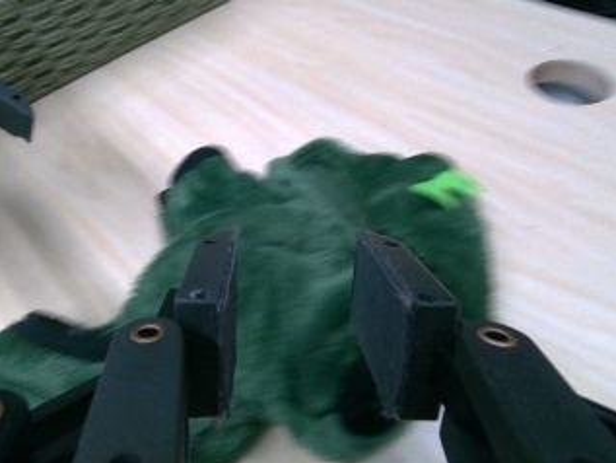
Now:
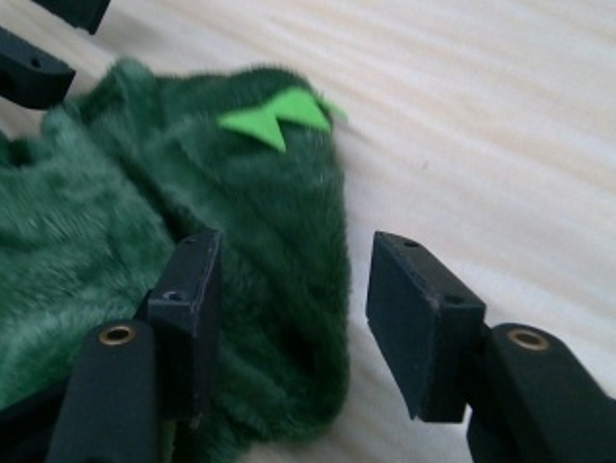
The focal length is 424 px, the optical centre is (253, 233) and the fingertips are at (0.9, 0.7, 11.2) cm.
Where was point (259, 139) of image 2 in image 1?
[435, 201]
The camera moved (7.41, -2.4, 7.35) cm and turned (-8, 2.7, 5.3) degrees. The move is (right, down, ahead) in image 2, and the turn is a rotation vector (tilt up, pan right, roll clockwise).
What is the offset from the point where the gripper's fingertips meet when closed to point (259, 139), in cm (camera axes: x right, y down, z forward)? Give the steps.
Same point in image 1: (435, 201)
Lens distortion: small
With the camera's turn undone = (435, 201) rotated by (8, -2.7, -5.3) degrees = (409, 126)
Disparity in x = 409 − 259 = 150 px
Pixels from centre = 409 − 253 = 156 px
Depth = (focal length × move right − pixels from centre × move ahead) / disparity = (424 × 7.41 − 156 × 7.35) / 150 = (3141.84 − 1146.6) / 150 = 1995.24 / 150 = 13.3 cm
Right of the camera = (x − centre x) × depth / focal length = (259 − 253) × 13.3 / 424 = 0.2 cm
Down from the camera = (y − centre y) × depth / focal length = (139 − 233) × 13.3 / 424 = -2.9 cm
Offset = (right, down, depth) − fingertips = (0.2, -2.9, 13.3) − (0.9, 0.7, 11.2) = (-0.7, -3.6, 2.1) cm
Would closing now pinch that exact spot? no
